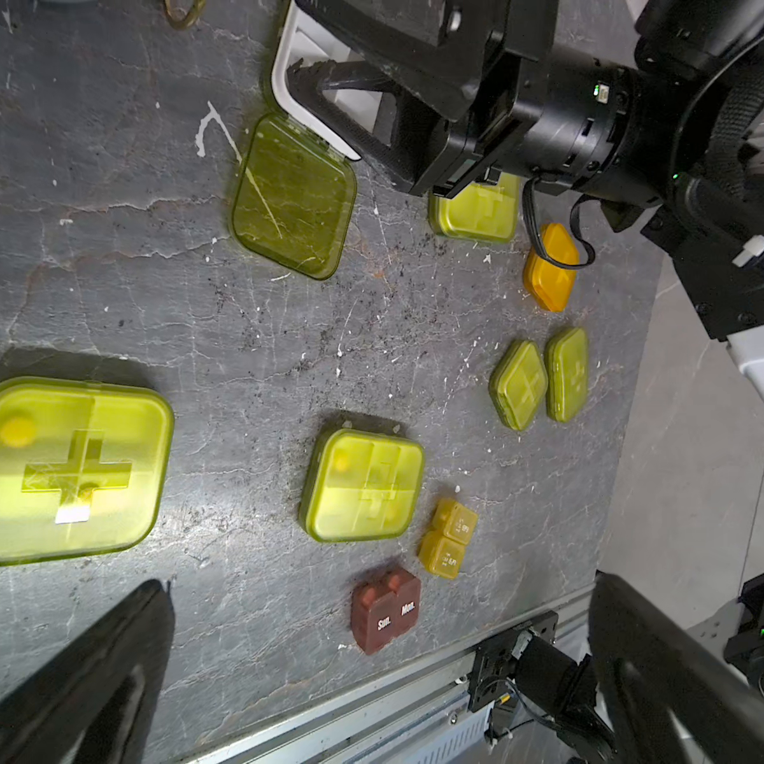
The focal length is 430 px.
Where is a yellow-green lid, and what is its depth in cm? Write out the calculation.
Location: (69, 447)
Endpoints: (54, 557), (76, 382)
Apparent size = √((76 − 54)² + (557 − 382)²) = 176 px
Real size ≈ 6.8 cm
Depth = focal length × real size / apparent size = 430 × 6.8 / 176 = 16.6 cm
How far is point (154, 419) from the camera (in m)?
0.195
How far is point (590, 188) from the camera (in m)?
0.220
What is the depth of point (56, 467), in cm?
17.1
